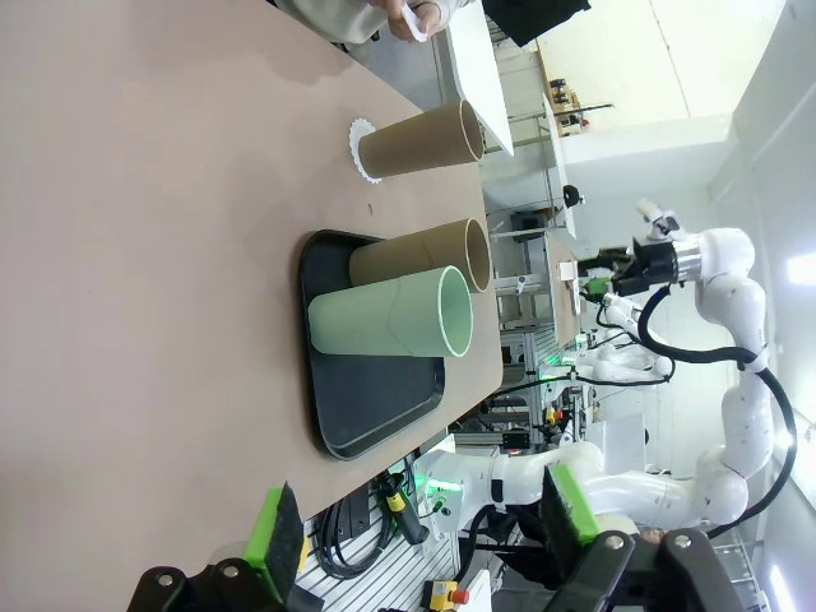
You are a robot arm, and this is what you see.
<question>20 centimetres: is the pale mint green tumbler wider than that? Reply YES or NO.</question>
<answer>NO</answer>
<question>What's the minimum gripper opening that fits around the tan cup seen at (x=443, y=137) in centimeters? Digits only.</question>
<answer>6.9</answer>
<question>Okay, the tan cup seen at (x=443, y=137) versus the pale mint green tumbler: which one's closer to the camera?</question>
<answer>pale mint green tumbler</answer>
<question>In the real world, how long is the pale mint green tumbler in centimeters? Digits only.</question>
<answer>17.0</answer>
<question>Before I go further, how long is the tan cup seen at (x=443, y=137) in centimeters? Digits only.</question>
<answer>16.9</answer>
